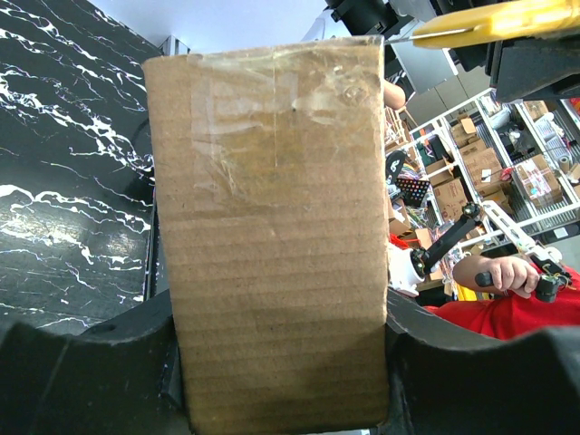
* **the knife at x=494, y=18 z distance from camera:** 0.08 metres
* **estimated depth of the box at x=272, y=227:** 0.08 metres
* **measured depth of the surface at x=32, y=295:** 0.36 metres
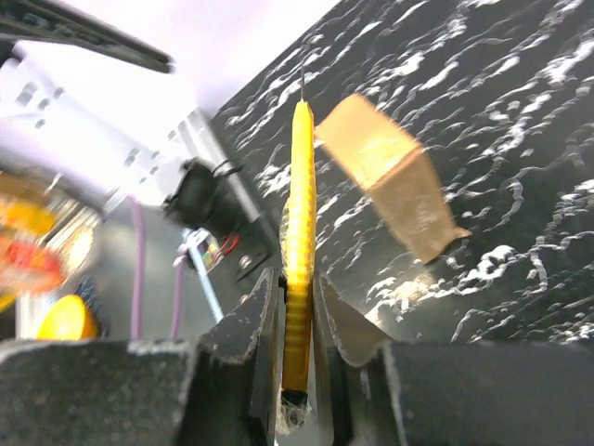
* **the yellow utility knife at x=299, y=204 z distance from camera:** 0.14 metres
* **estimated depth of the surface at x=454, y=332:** 0.38 metres
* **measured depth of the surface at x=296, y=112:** 0.14 metres
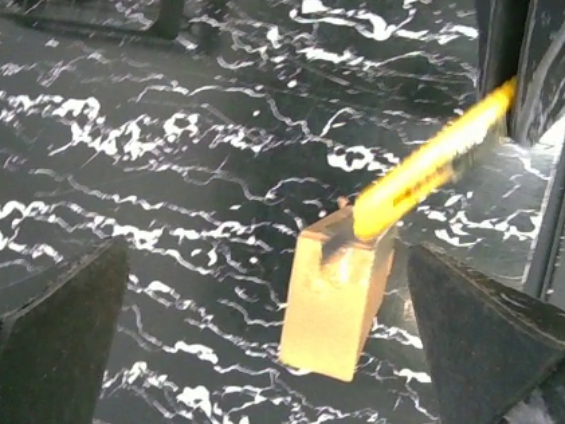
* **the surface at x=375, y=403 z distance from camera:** 0.53 metres
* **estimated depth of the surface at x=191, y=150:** 0.58 metres
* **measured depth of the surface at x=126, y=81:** 0.59 metres
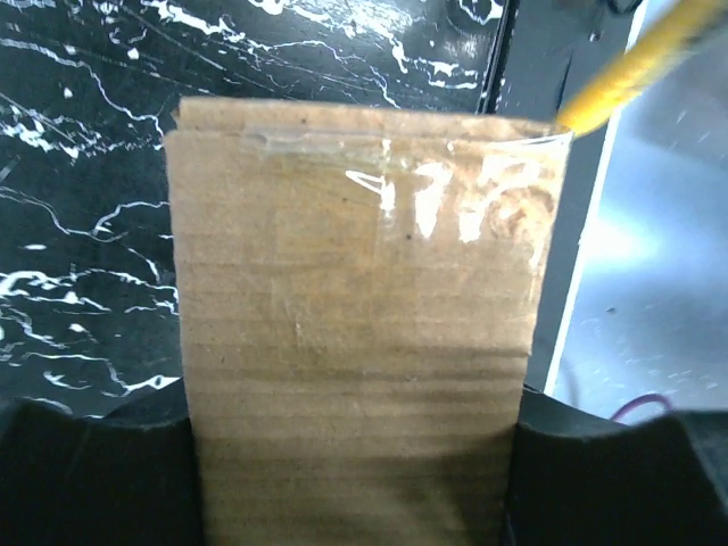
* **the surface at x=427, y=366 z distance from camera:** 0.06 metres
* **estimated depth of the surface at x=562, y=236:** 0.41 metres
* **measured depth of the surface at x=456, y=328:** 0.06 metres
